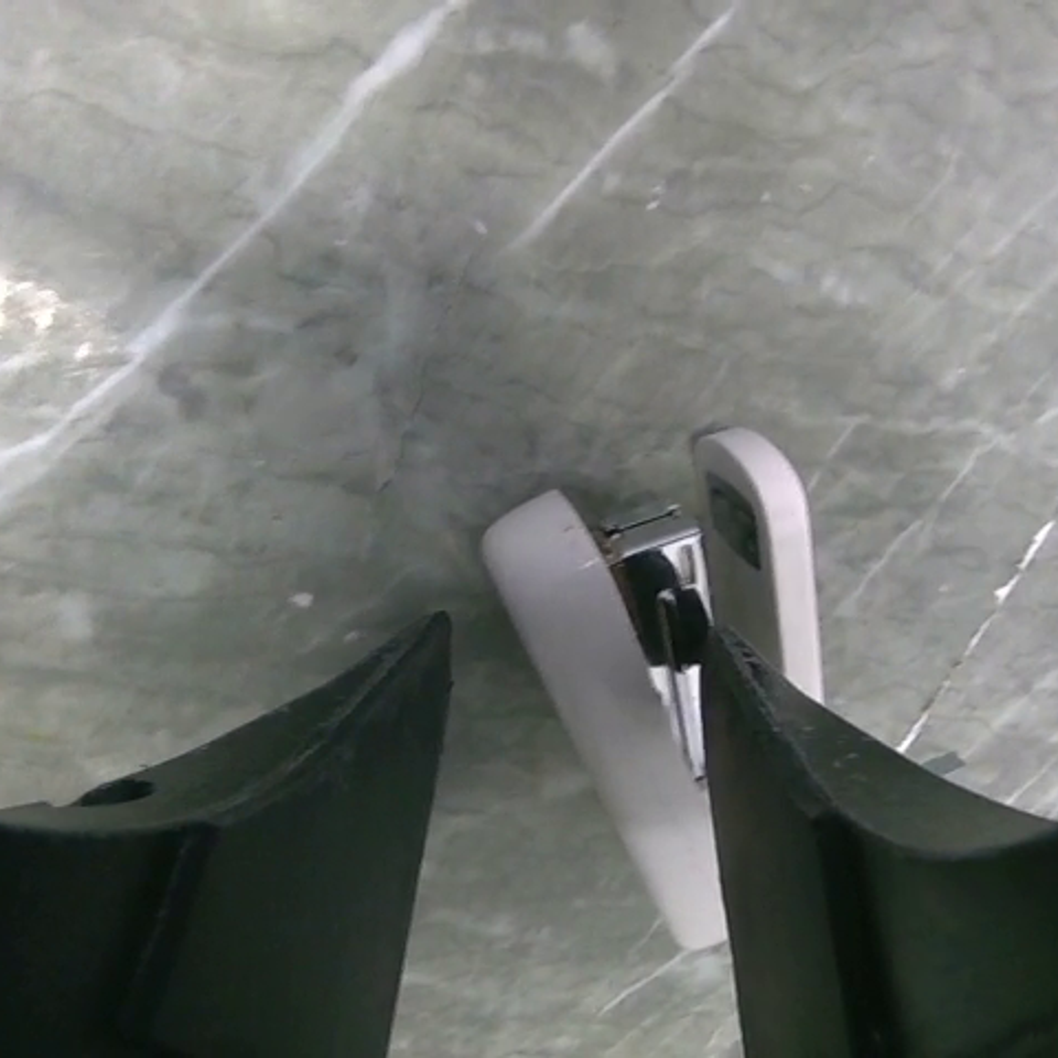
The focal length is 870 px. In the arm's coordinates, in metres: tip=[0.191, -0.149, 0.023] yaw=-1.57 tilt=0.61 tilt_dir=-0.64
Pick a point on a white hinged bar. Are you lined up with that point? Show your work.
White hinged bar: pixel (600, 708)
Where the gripper would land if lowered vertically: (573, 637)
Offset right in the picture ≈ 0.000 m
Offset up in the picture ≈ -0.007 m
Picture right, in the arm's axes = (cos(yaw), sin(yaw)) = (cos(-1.57), sin(-1.57)) = (0.001, -1.000)
Picture up, in the arm's axes = (-sin(yaw), cos(yaw)) = (1.000, 0.001)
Move = offset right × picture right + offset up × picture up = 0.000 × (0.001, -1.000) + (-0.007) × (1.000, 0.001) = (-0.007, 0.000) m
Goal = tip + move = (0.191, -0.149) + (-0.007, 0.000) = (0.184, -0.149) m
Length of the move = √((-0.007)² + 0.000²) = 0.007 m
Lined up (within 0.02 m)? 0.007 < 0.02, so yes
